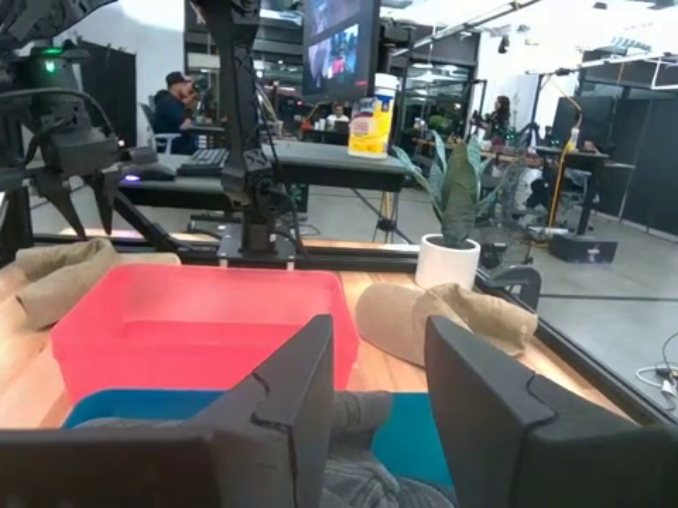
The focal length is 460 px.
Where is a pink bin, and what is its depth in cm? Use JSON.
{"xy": [173, 326], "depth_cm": 53.1}
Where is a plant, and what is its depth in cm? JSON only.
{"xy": [452, 182], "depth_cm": 66.0}
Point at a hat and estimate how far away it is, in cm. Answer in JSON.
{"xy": [396, 308], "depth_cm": 56.0}
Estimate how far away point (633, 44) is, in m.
4.553
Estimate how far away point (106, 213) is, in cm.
57.5
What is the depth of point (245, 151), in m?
0.702
